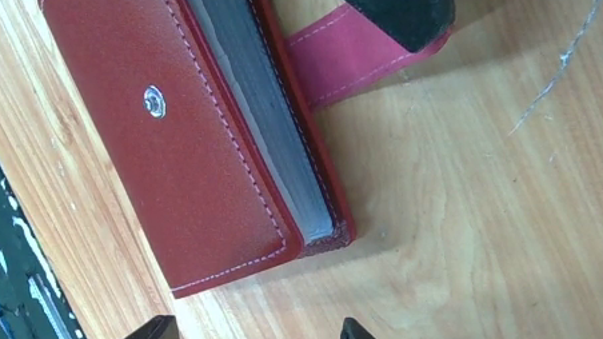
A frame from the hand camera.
Horizontal move in the image needed to bring the strap at (346, 54) to the red cover at (216, 220): left.
Vertical direction of the red cover at (216, 220) from the strap at (346, 54) in the frame: down
